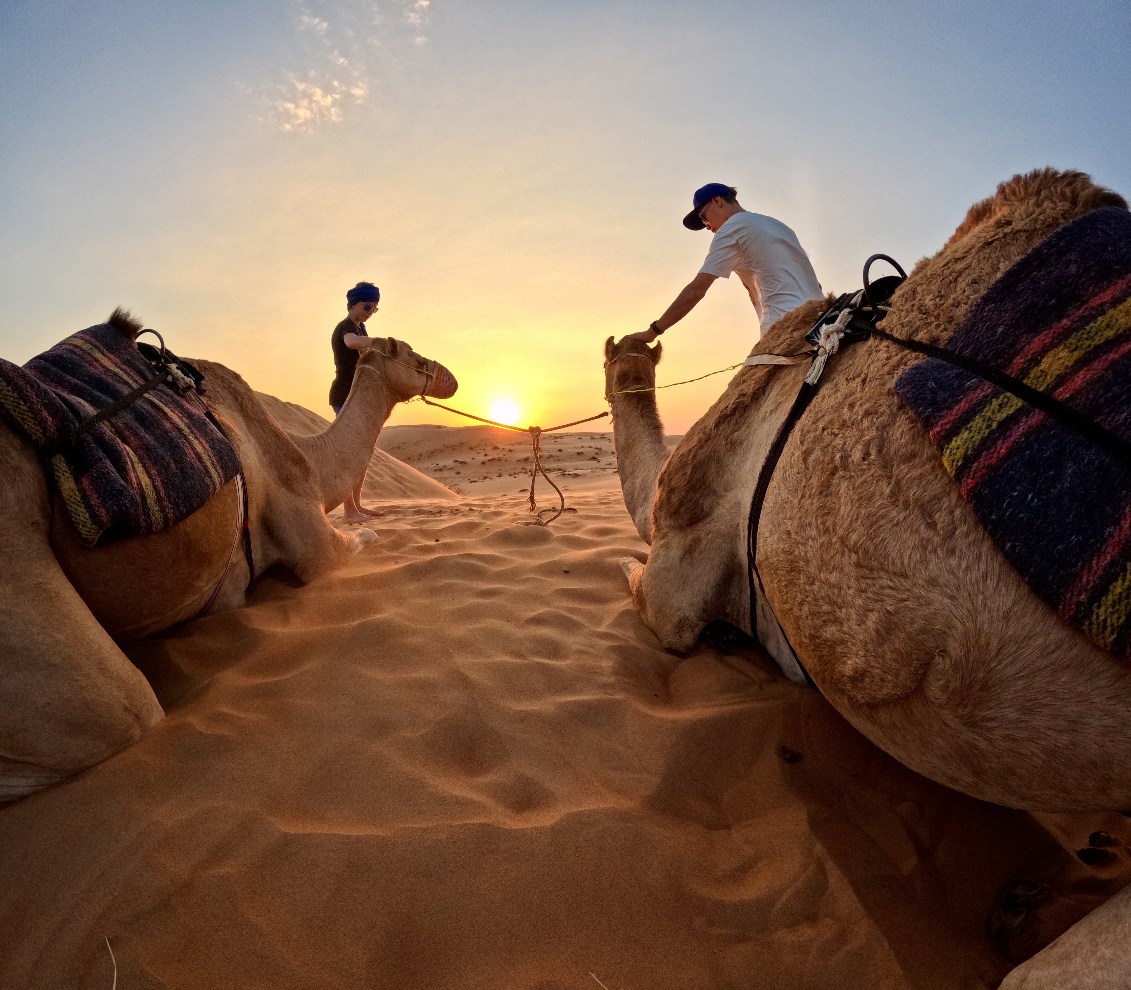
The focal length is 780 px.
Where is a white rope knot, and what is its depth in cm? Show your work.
Position in the image: (829, 343)
Endpoints: (809, 383), (857, 297)
Size in the image = sqrt((857 - 809)**2 + (383 - 297)**2) = 98 px
Real size ~ 22.7 cm
Depth = focal length * real size / size in the image = 780 * 22.7 / 98 = 180.7 cm
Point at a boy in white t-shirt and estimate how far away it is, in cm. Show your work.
Position in the image: (742, 257)
Endpoints: (629, 334), (812, 266)
Size in the image = sqrt((812 - 629)**2 + (334 - 266)**2) = 195 px
Real size ~ 88.6 cm
Depth = focal length * real size / size in the image = 780 * 88.6 / 195 = 354.4 cm
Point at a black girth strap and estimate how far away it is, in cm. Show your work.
Position in the image: (760, 502)
Endpoints: (762, 647), (803, 383)
Size in the image = sqrt((803 - 762)**2 + (647 - 383)**2) = 267 px
Real size ~ 62.3 cm
Depth = focal length * real size / size in the image = 780 * 62.3 / 267 = 182.0 cm
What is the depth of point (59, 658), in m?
1.622
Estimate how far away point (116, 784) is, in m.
1.633
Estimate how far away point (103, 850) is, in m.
1.499
